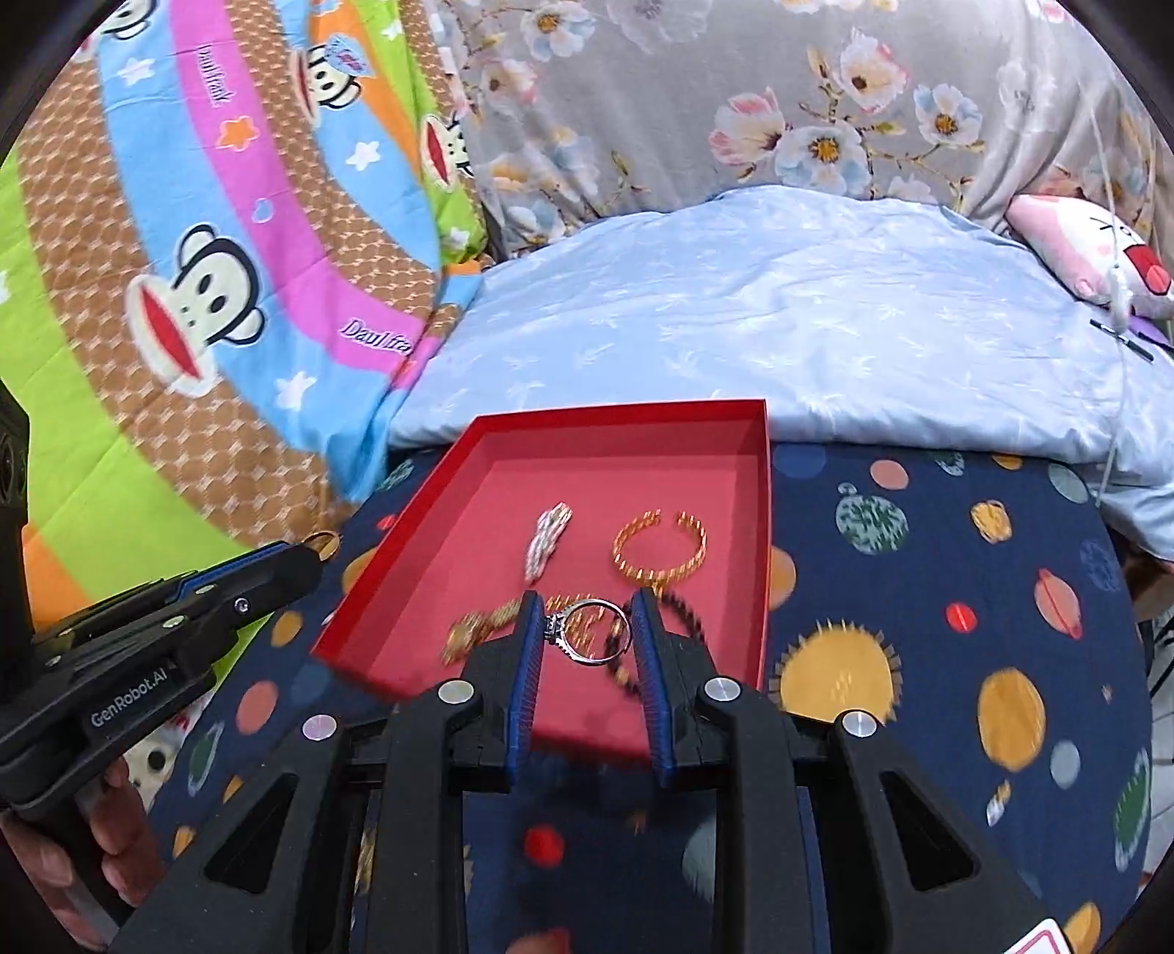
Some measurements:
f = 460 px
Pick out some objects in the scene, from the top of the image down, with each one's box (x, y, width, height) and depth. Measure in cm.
light blue blanket: [390, 186, 784, 372], 38.0 cm
red tray: [313, 401, 457, 360], 33.5 cm
gold bangle: [612, 510, 95, 85], 26.2 cm
dark bead bracelet: [605, 591, 100, 105], 22.2 cm
gold bangle: [441, 594, 164, 72], 25.5 cm

